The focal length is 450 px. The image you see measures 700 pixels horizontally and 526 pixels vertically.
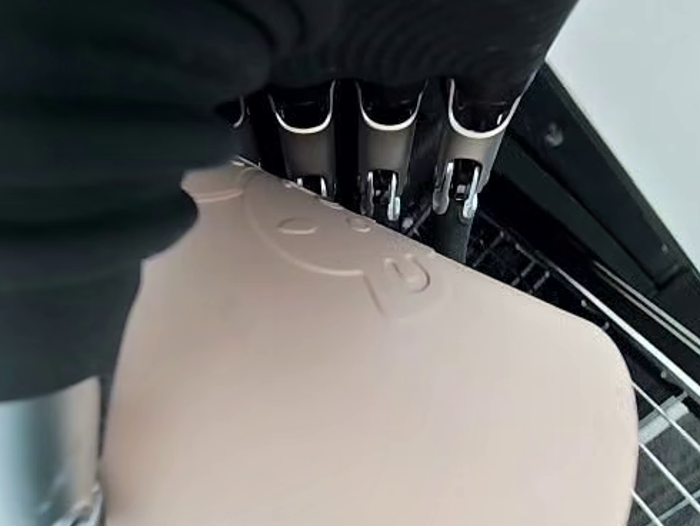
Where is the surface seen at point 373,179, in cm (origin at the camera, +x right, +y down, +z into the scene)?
(0.7, -2.4, 13.1)

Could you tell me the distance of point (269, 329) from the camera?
90 millimetres

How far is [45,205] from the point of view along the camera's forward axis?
48 mm

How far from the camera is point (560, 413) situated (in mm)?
95

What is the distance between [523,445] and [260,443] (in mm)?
52

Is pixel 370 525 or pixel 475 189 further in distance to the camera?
pixel 475 189

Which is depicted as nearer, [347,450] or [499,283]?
[347,450]

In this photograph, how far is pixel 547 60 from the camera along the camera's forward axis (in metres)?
0.152

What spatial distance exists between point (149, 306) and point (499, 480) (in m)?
0.078

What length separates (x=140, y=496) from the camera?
83 millimetres

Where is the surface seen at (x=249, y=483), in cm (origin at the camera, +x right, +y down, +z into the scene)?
(-1.9, 4.1, 8.3)

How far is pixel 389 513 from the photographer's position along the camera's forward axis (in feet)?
0.281

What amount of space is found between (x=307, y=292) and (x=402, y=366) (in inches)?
0.96

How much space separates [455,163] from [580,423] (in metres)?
0.068

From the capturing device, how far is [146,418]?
0.276ft

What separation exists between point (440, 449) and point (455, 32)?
0.242 feet

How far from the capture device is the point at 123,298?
0.062 metres

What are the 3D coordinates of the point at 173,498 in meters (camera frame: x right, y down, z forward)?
(-0.033, 0.044, 0.083)

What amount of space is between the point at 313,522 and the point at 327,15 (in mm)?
84

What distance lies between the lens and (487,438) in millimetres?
90
